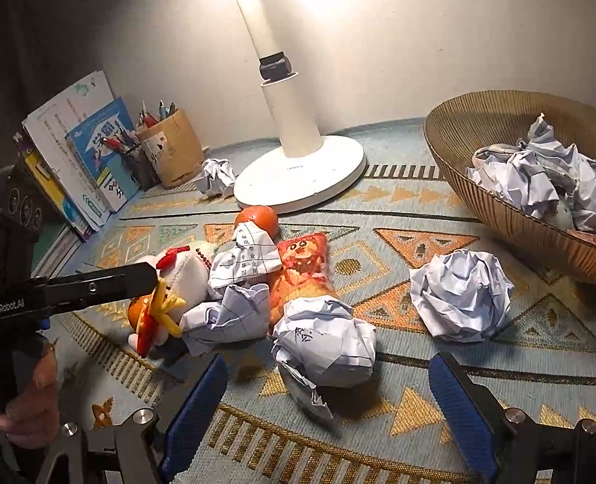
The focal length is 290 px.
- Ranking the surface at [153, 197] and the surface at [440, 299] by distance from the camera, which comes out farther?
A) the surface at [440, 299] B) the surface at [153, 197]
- B
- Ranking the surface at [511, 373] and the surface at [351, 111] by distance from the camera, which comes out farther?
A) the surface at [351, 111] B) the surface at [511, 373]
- A
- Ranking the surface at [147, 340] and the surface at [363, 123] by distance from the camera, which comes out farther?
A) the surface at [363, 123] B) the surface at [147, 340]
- A
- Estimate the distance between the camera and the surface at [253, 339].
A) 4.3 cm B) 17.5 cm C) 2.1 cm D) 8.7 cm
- B
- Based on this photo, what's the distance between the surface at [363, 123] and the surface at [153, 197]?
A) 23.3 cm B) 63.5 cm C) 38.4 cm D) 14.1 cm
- C
